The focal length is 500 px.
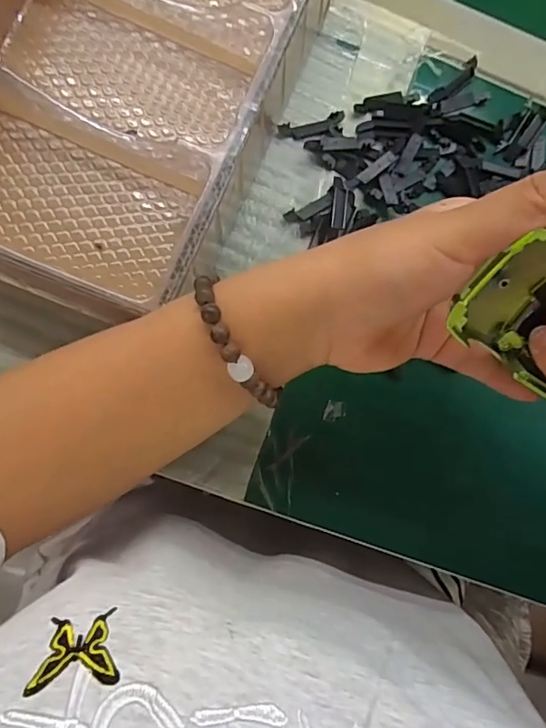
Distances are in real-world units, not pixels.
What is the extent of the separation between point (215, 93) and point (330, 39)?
0.084 m

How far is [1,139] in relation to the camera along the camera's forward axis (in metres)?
0.272

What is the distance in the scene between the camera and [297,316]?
7.85 inches

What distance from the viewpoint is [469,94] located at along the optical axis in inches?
12.43

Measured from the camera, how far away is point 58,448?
212 mm

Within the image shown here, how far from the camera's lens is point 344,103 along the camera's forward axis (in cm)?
30.4

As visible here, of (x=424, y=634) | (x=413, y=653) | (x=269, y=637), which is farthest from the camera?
(x=424, y=634)

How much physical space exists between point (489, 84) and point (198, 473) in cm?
29.9

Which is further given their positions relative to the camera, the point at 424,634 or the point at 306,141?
the point at 306,141

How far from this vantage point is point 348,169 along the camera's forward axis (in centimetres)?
30.1

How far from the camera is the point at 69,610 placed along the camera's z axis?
18.5cm

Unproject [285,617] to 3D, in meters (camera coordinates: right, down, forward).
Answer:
(0.005, 0.109, 0.218)

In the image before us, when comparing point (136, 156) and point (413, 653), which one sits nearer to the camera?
point (413, 653)

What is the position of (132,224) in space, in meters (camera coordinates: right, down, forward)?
(-0.077, -0.076, 0.277)

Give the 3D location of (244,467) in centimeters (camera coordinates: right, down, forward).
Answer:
(-1.6, 5.8, 28.4)

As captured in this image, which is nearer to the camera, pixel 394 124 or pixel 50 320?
pixel 50 320

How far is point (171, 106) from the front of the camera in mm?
286

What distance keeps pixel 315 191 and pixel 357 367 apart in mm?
129

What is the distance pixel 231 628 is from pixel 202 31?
1.018 ft

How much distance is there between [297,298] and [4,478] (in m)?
0.141

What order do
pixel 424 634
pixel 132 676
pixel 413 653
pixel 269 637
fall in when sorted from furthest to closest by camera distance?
1. pixel 424 634
2. pixel 413 653
3. pixel 269 637
4. pixel 132 676

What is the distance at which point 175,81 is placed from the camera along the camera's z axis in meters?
0.287

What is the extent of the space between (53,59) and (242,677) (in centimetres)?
31.7
